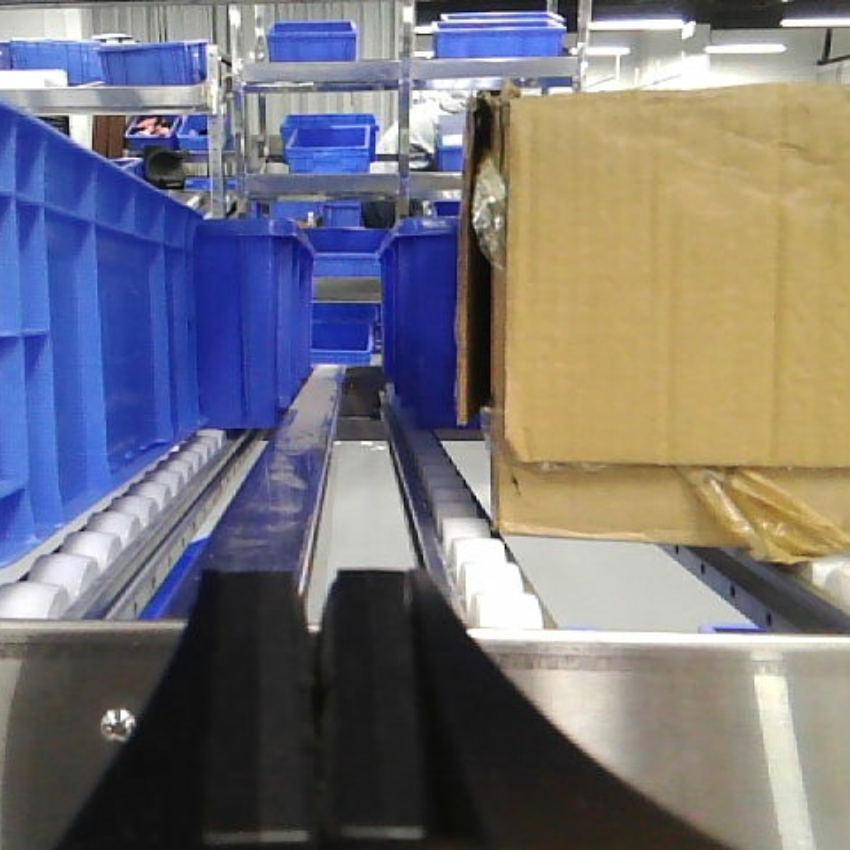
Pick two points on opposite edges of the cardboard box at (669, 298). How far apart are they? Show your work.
True span ≈ 18.7 cm
Edges: (669, 91), (669, 542)
Apparent span = 542 − 91 = 451 px
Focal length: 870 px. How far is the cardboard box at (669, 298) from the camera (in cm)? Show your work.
Depth = focal length × true span / apparent span = 870 × 18.7 / 451 = 36.1 cm
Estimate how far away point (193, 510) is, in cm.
54.5
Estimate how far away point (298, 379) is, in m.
0.864
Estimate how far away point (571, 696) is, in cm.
23.1
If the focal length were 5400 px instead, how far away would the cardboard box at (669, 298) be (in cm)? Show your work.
Depth = focal length × true span / apparent span = 5400 × 18.7 / 451 = 223.9 cm
